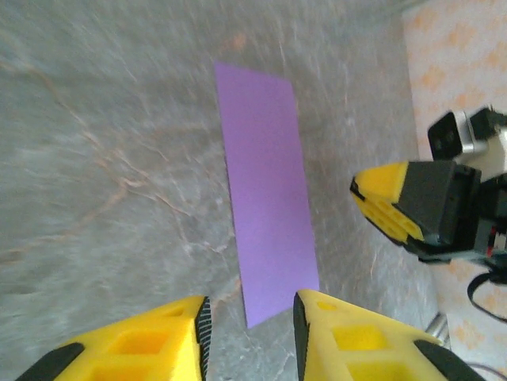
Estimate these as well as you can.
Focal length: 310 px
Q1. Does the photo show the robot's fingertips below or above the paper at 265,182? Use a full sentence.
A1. In the photo, the robot's fingertips are below the paper at 265,182.

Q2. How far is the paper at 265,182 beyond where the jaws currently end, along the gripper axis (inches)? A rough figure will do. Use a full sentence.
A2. Projected onto the approach axis, the distance from the fingertips to the paper at 265,182 comes to 6 in.

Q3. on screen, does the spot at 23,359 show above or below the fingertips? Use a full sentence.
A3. In the photo, the spot at 23,359 is below the fingertips.

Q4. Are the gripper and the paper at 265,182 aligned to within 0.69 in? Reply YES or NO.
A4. NO.

